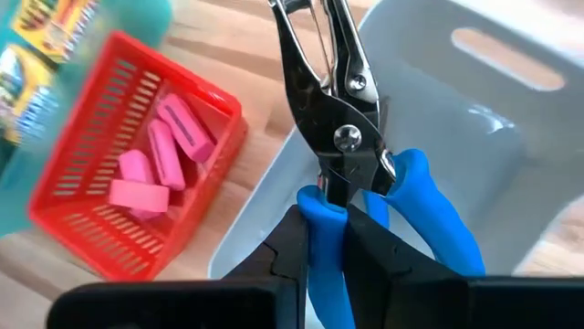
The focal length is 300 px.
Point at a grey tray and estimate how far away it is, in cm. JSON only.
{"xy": [495, 131], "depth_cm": 19.6}
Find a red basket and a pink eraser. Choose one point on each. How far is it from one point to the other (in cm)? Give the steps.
Red basket: at (126, 246), depth ≈ 22.9 cm
Pink eraser: at (165, 153), depth ≈ 23.2 cm
Offset in the image plane ≈ 7.8 cm
Depth offset = 23.2 − 22.9 = 0.3 cm
Straight-line distance = √(offset in the image plane² + depth offset²) = √(7.8² + 0.3²) = 7.8 cm
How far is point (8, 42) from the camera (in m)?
0.252
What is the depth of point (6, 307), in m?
0.296
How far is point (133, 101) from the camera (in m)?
0.234
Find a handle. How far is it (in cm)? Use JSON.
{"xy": [416, 199], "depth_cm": 9.6}
